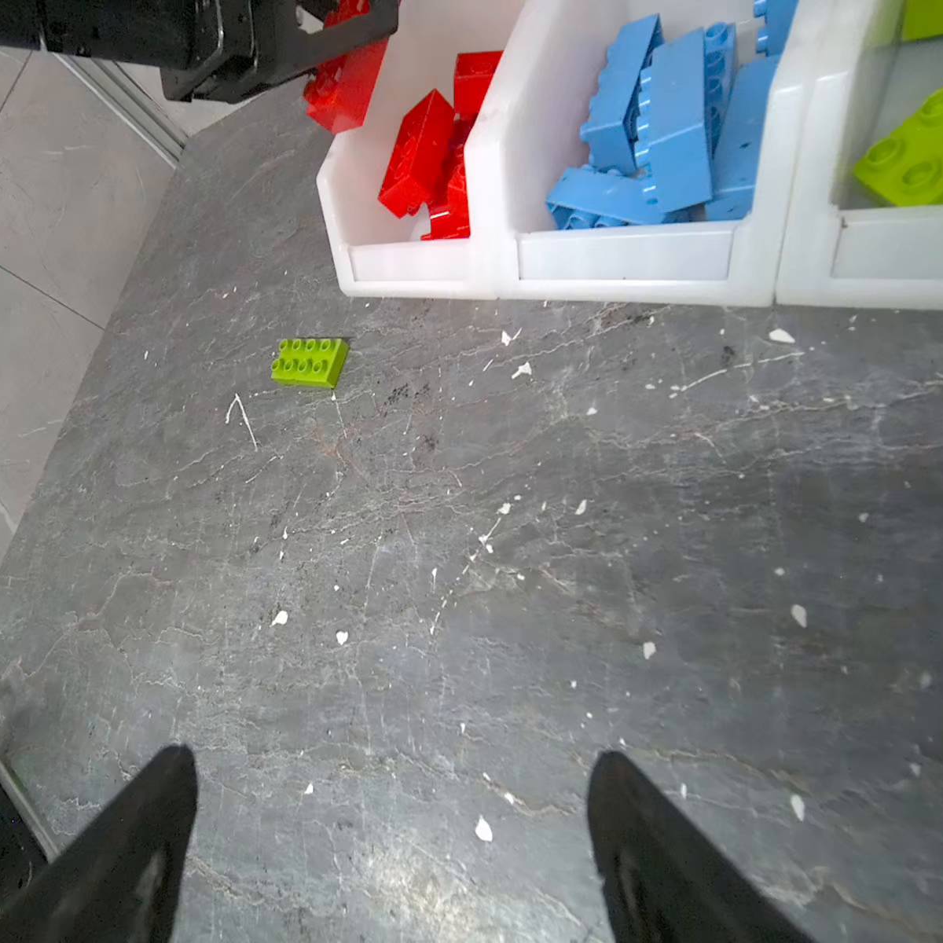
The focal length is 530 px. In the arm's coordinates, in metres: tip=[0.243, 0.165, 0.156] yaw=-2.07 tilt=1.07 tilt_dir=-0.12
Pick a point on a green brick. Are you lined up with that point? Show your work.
Green brick: at (312, 358)
Where the gripper would land if it went straight down: (602, 769)
Gap right in the image ≈ -0.154 m
Gap up in the image ≈ 0.247 m
Image right, in the arm's axes = (cos(yaw), sin(yaw)) = (cos(-2.07), sin(-2.07)) = (-0.479, -0.878)
Image up, in the arm's axes = (-sin(yaw), cos(yaw)) = (0.878, -0.479)
Move = gap right · image right + gap up · image up = -0.154 · (-0.479, -0.878) + 0.247 · (0.878, -0.479) = (0.291, 0.017) m
New position = tip + move = (0.243, 0.165) + (0.291, 0.017) = (0.534, 0.182) m
Length of the move = √(0.291² + 0.017²) = 0.291 m
Lined up (within 0.02 m)? 0.291 ≥ 0.02, so no
